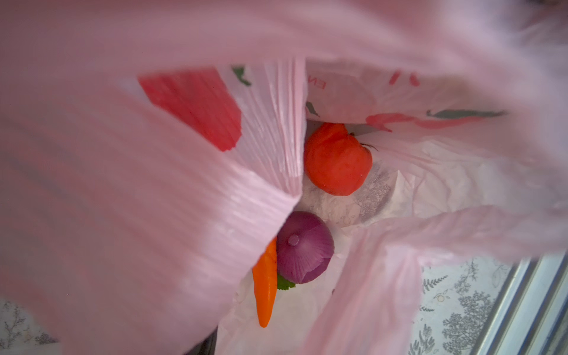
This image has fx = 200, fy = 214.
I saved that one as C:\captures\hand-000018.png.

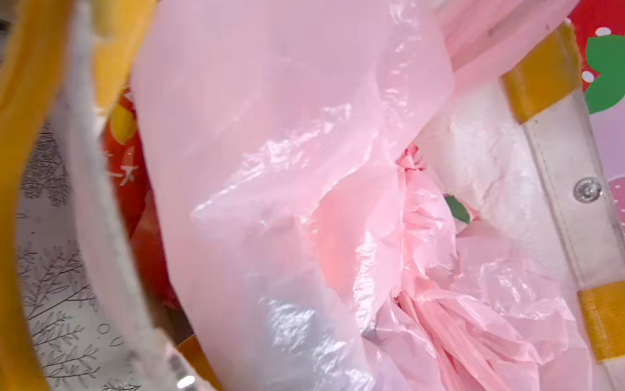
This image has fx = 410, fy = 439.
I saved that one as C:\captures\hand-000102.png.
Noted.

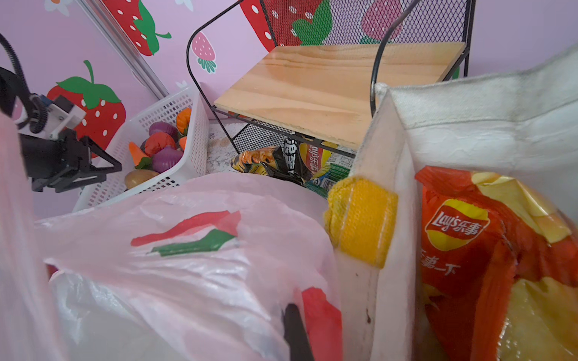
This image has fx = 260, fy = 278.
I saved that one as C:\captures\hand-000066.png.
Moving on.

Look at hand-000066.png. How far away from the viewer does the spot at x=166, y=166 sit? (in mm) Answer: I'd say 556 millimetres.
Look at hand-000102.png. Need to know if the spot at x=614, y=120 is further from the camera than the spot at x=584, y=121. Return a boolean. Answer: true
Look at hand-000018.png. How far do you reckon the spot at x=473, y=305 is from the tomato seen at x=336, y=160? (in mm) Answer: About 247 millimetres.
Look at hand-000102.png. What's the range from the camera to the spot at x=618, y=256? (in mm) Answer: It's roughly 236 millimetres from the lens.
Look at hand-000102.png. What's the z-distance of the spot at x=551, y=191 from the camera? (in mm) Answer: Depth: 241 millimetres.
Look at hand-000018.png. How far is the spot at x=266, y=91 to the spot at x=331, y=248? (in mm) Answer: They're about 190 millimetres apart.
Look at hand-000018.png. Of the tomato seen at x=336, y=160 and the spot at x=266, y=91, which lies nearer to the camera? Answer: Should be the spot at x=266, y=91.
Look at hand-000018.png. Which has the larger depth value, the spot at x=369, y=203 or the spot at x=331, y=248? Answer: The spot at x=369, y=203 is more distant.
